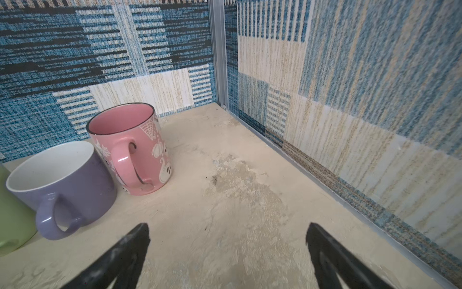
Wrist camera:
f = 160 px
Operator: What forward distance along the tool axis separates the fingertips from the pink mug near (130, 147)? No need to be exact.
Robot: 0.12 m.
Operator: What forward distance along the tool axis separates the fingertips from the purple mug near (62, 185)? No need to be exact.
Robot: 0.09 m.
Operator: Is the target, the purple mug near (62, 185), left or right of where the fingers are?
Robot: Left.
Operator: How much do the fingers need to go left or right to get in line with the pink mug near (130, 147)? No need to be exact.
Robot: 0.12 m to the left.
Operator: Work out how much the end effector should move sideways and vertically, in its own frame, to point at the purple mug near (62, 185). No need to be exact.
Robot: 0.19 m to the left, 0.04 m down.
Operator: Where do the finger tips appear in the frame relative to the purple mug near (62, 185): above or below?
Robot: Below.
